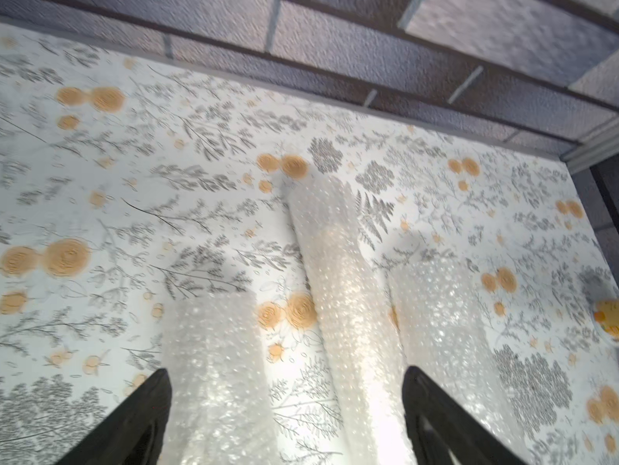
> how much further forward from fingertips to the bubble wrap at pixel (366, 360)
Approximately 0.111m
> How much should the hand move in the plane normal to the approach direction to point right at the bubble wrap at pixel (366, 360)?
Right: 0.081m, down: 0.133m
